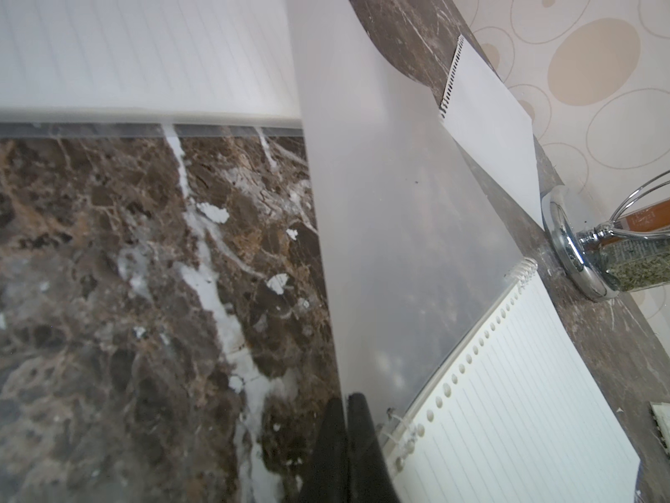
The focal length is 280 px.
How do the surface at <121, 166> and the surface at <647, 286> compare, which is closer to the camera?
The surface at <121, 166>
How far is the surface at <336, 388> from me, looking through this camera, in mm?
122 millimetres
Give me the depth of the surface at <95, 356>. (in mm)
88 millimetres
From the camera, how far is the surface at <131, 31>, in mm?
128 millimetres
Report the depth value at the surface at <514, 449>. (in mm)
154 millimetres
